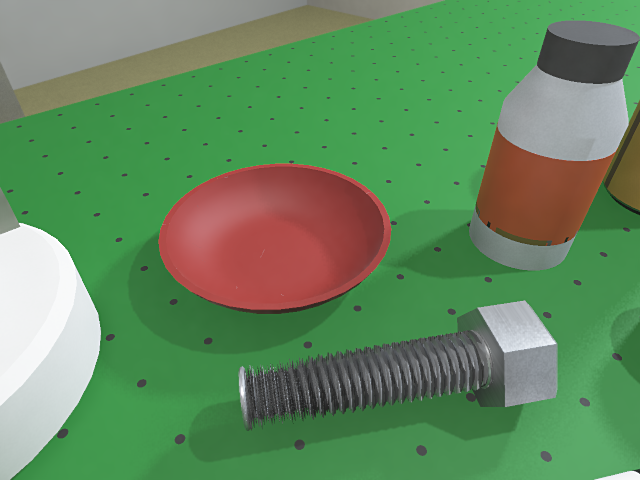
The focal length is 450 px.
Determine whether the bolt located at (418, 369) or the spot at (516, 287) is closer to the camera.

The bolt located at (418, 369).

Along the viewing direction, how far away is the bottle located at (553, 145)? Roughly is fine.

~7 in.

Compare the depth of the bowl located at (275, 238) and the spot at (261, 393); which is closer to the camera?

The spot at (261, 393).

Find the depth of the spot at (315, 225). Roughly is fine.

~9 in.

How far away from the viewer does the spot at (59, 351) sit? Roughly is fine.

~6 in.

Please compare the spot at (260, 459) and the spot at (186, 240) and say which is nearer to the camera.

The spot at (260, 459).

